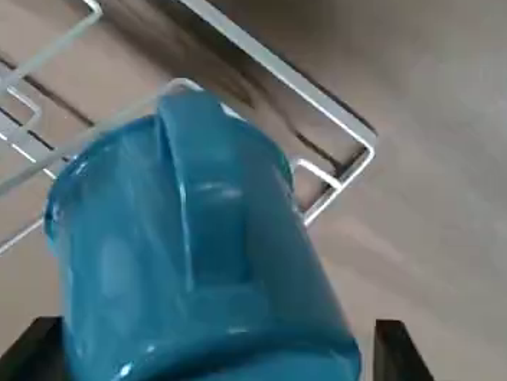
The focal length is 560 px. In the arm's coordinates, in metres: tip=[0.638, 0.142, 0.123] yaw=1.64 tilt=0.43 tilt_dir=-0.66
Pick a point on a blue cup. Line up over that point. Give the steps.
Blue cup: at (199, 293)
Where the gripper would land: (222, 330)
Error right in the image ≈ 0.008 m, after correcting for the viewing angle (in raw pixels, the point is left of the landing spot)
Error up in the image ≈ 0.039 m
Image right, in the arm's axes = (cos(yaw), sin(yaw)) = (cos(1.64), sin(1.64)) = (-0.069, 0.998)
Image up, in the arm's axes = (-sin(yaw), cos(yaw)) = (-0.998, -0.069)
Move = error right * image right + error up * image up = 0.008 * (-0.069, 0.998) + 0.039 * (-0.998, -0.069) = (-0.039, 0.005) m
New position = tip + move = (0.638, 0.142) + (-0.039, 0.005) = (0.599, 0.147) m
Distance to move = sqrt((-0.039)^2 + 0.005^2) = 0.039 m
Lined up before the move (within 0.02 m)? 0.039 >= 0.02, so no
